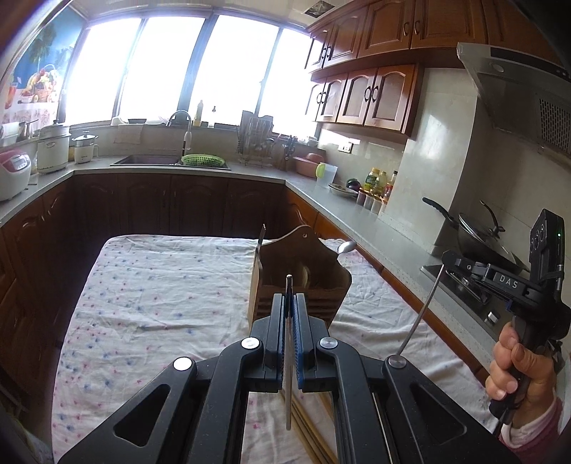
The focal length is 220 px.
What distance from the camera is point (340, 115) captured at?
50.31 inches

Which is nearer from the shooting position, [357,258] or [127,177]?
[357,258]

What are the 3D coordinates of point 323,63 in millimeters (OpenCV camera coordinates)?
(262, -1342, 1212)

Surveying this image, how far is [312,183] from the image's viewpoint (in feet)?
4.817

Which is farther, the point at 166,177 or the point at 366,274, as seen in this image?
the point at 166,177

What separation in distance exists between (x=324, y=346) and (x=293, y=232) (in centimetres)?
28.0

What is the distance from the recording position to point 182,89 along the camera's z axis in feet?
4.466

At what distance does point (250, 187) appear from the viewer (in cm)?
132.3

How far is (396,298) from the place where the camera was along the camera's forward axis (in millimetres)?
548

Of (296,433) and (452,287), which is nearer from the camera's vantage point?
(296,433)

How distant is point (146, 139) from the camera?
1.305 m

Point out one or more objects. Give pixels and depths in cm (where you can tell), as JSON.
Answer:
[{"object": "thin shiny metal stick", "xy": [288, 361]}, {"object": "brown wooden holder", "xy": [303, 271], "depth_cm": 33.1}]

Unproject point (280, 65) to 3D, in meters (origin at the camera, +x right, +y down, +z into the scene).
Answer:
(-0.073, -1.673, 1.551)

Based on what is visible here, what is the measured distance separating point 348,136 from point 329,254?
163.5cm

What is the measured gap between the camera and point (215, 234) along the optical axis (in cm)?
139.1

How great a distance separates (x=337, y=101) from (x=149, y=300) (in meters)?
1.603

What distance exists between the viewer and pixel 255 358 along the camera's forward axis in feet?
0.229

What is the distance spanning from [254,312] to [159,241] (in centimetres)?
37.1
